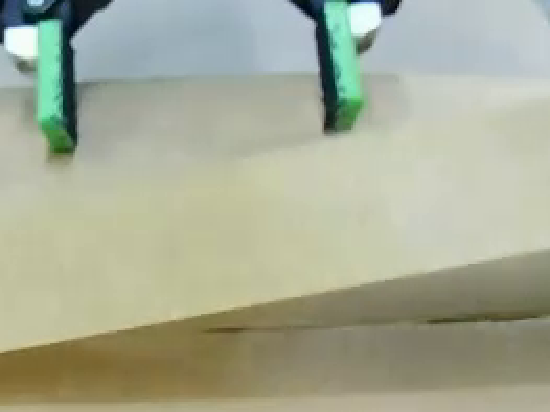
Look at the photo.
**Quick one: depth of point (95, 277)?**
18.9 cm or so.

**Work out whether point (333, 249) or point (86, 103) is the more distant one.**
It would be point (86, 103).

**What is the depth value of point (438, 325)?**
20.8 cm.

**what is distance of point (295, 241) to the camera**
Roughly 19.3 cm from the viewpoint.

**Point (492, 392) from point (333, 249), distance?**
Straight line: 5.6 cm.

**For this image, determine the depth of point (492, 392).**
It's 19.0 cm away.

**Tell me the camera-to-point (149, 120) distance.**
It's about 25.5 cm away.

